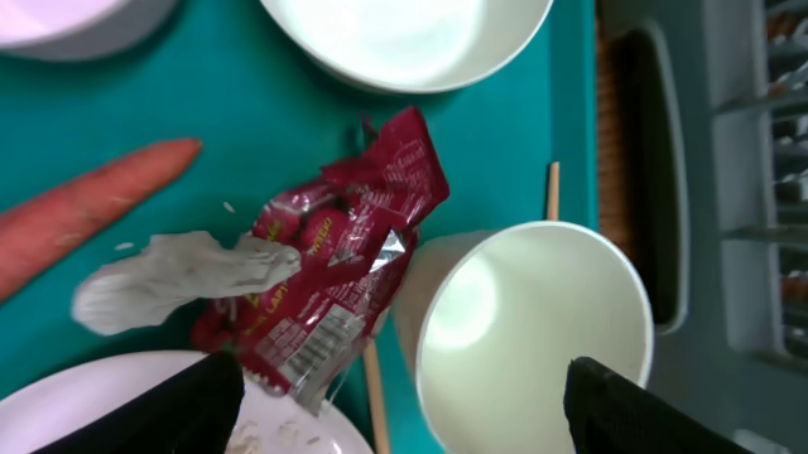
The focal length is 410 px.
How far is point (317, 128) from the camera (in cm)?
18.2
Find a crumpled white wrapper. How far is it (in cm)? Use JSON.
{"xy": [177, 278], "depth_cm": 14.8}
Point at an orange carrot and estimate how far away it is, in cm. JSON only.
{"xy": [89, 207], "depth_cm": 14.9}
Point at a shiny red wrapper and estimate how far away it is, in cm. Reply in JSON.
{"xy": [342, 264], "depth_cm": 16.4}
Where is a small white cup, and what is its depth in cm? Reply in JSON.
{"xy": [530, 334], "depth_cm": 16.6}
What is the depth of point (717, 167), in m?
0.173
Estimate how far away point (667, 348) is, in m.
0.211
